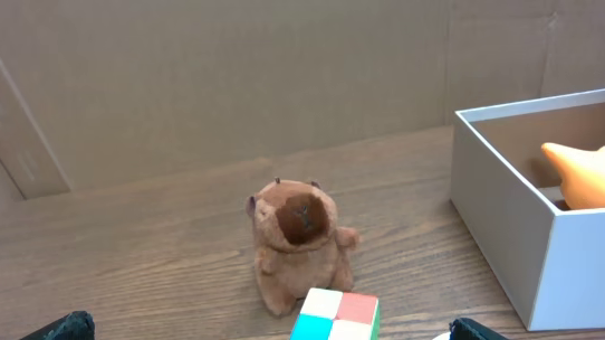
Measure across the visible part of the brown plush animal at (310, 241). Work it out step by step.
Real span ≈ 8.6 cm
Endpoints: (255, 249), (357, 235)
Span in the image = √((357 - 255)² + (249 - 235)²) = 103 px
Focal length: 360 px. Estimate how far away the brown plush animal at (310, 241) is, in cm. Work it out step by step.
Distance from the camera = focal length · real span / span in the image = 360 · 8.6 / 103 = 30.1 cm
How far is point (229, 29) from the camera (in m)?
0.514
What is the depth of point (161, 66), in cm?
54.0
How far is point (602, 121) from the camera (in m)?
0.347
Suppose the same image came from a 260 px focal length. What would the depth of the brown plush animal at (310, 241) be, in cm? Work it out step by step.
Distance from the camera = focal length · real span / span in the image = 260 · 8.6 / 103 = 21.7 cm
